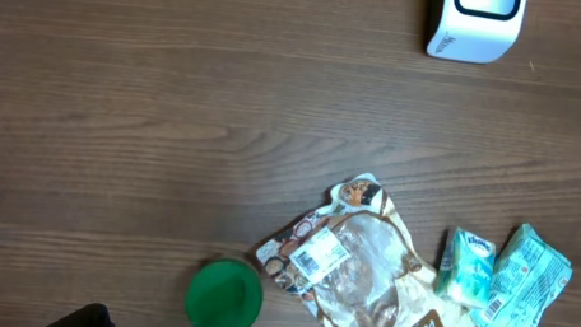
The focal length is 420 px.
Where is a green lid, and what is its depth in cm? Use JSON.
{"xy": [226, 295], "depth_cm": 35.7}
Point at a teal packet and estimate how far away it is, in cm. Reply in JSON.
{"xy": [534, 270], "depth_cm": 45.5}
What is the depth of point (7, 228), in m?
0.412
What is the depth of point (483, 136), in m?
0.490
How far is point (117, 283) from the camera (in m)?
0.421
